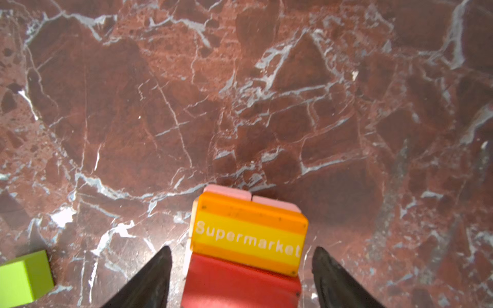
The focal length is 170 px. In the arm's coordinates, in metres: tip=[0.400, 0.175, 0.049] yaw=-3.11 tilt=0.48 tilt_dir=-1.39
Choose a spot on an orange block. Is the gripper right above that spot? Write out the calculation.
Orange block: pixel (248, 231)
Where the gripper would land: (238, 254)
Offset right in the picture: about 0.006 m
Offset up in the picture: about 0.015 m
Picture right, in the arm's axes = (cos(yaw), sin(yaw)) = (cos(-3.11), sin(-3.11)) = (-1.000, -0.032)
Picture up, in the arm's axes = (-sin(yaw), cos(yaw)) = (0.032, -1.000)
Move = offset right * picture right + offset up * picture up = 0.006 * (-1.000, -0.032) + 0.015 * (0.032, -1.000) = (-0.006, -0.015) m
New position = tip + move = (0.400, 0.175) + (-0.006, -0.015) = (0.394, 0.160) m
Length of the move = sqrt((-0.006)^2 + (-0.015)^2) = 0.016 m
Lined up (within 0.02 m)? 0.016 < 0.02, so yes
